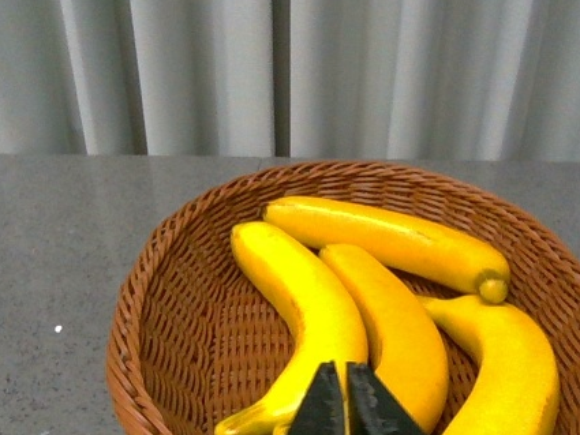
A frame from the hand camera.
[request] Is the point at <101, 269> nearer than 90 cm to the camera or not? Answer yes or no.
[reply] Yes
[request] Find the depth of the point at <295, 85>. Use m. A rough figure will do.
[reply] 0.63 m, roughly.
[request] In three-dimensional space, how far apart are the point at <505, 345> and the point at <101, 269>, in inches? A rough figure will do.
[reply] It's about 12 in.
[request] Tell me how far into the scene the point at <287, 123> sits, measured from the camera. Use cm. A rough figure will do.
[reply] 67 cm, roughly.
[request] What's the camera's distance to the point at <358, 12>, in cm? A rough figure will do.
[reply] Roughly 62 cm from the viewpoint.
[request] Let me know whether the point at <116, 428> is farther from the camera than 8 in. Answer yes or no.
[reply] Yes
